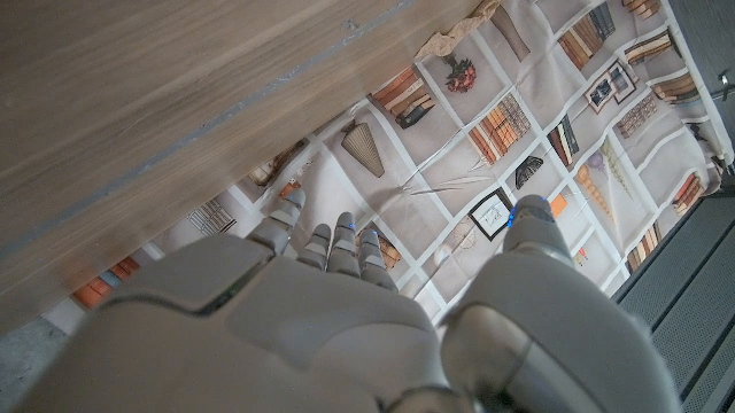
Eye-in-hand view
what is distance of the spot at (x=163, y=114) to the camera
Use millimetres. Approximately 217 millimetres
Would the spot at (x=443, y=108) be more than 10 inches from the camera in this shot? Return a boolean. True
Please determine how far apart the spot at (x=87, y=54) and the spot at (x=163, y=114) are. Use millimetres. Approximately 79 millimetres
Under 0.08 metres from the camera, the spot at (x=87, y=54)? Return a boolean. False
